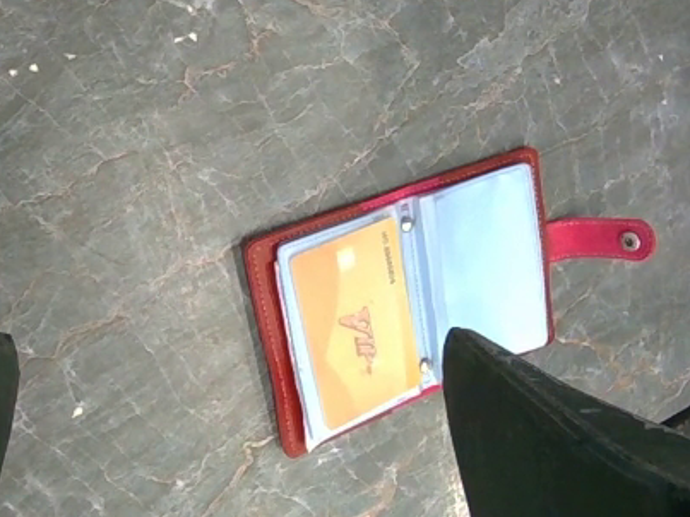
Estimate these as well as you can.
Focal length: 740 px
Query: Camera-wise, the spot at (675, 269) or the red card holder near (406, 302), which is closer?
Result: red card holder near (406, 302)
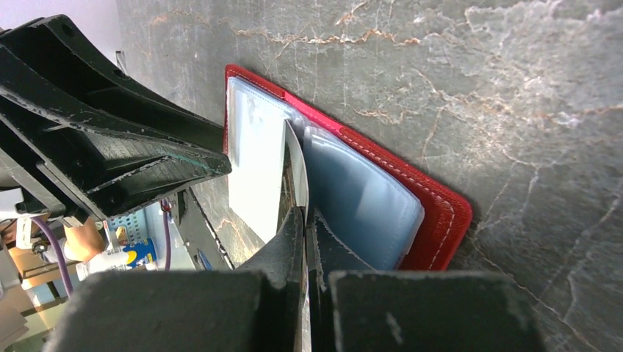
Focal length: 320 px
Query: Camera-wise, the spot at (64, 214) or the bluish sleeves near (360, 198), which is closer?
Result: bluish sleeves near (360, 198)
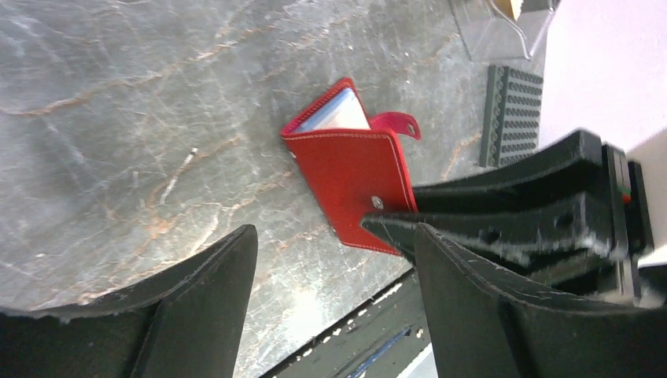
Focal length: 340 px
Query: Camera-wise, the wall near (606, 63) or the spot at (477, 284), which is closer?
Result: spot at (477, 284)
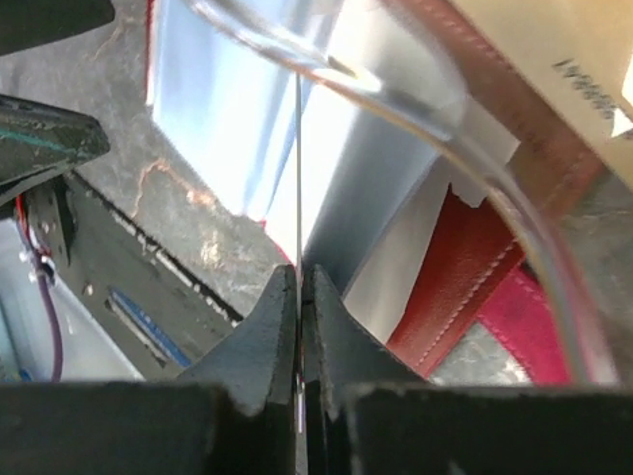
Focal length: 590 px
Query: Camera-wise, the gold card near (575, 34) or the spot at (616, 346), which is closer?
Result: gold card near (575, 34)
